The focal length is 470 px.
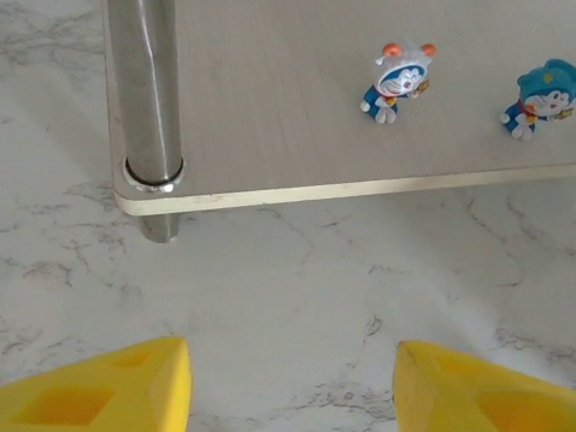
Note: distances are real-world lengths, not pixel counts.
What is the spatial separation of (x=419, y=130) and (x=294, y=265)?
111 millimetres

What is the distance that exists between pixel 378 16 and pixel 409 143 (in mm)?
108

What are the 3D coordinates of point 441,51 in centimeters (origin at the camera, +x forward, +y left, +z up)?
(31.8, -10.4, 11.2)

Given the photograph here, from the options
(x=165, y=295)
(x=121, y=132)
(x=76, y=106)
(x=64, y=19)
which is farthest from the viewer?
(x=64, y=19)

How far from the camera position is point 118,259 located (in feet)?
0.896

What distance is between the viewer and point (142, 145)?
20.2cm

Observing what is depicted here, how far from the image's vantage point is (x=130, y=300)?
10.38 inches

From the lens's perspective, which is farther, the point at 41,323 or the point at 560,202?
the point at 560,202

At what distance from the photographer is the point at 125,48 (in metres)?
0.155

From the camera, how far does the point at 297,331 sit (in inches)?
10.78

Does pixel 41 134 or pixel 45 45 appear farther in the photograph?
pixel 45 45

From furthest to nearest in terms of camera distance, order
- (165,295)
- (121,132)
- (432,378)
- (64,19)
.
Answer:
(64,19) → (165,295) → (121,132) → (432,378)

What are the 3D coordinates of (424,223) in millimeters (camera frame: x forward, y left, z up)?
(328, -95, -5)

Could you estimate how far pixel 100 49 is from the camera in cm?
34.4

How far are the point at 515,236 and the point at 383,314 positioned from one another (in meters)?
0.124

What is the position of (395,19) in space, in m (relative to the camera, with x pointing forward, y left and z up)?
(0.324, -0.074, 0.135)

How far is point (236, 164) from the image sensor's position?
0.242 meters

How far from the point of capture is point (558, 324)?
311 mm

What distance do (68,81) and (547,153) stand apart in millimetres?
320

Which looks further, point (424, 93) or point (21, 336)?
point (424, 93)

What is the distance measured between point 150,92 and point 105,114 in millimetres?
163

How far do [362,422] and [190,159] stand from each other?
0.553ft

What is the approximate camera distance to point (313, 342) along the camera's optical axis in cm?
27.3
